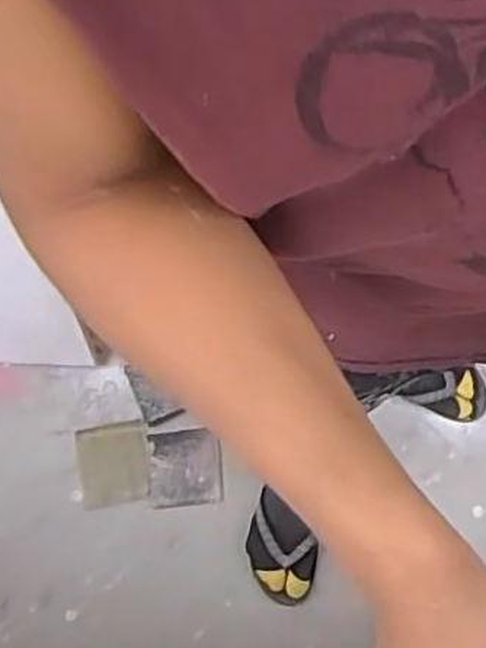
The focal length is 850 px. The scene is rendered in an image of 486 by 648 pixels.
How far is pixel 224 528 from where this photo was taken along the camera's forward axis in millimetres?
1345

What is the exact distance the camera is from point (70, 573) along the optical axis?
1.344 metres

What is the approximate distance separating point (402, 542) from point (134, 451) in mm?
1092

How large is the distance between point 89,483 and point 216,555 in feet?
0.781

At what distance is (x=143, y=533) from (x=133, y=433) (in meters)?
0.163

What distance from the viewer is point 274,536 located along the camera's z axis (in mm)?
1302

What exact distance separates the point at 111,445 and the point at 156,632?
0.306 m

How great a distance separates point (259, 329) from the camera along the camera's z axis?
377 millimetres

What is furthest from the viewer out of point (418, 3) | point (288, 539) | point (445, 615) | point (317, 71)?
point (288, 539)

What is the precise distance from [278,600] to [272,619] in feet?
0.101

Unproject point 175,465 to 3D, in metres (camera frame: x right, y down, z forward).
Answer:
(-0.108, 0.230, 1.374)

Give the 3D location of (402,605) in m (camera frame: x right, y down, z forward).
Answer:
(0.064, 0.113, 0.330)

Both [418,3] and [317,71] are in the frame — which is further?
[317,71]

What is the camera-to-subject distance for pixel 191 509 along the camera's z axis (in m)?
1.358

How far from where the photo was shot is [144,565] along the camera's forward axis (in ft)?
4.398

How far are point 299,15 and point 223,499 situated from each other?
118.0 centimetres

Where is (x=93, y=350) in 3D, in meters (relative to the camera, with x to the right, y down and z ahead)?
(-0.244, 0.046, 1.433)

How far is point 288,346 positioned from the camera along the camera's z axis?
380mm

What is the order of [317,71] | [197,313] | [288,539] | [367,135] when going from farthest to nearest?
[288,539] > [197,313] > [367,135] > [317,71]

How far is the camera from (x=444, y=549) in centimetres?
33.6

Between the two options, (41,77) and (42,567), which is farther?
(42,567)

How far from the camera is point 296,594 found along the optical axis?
1287 mm
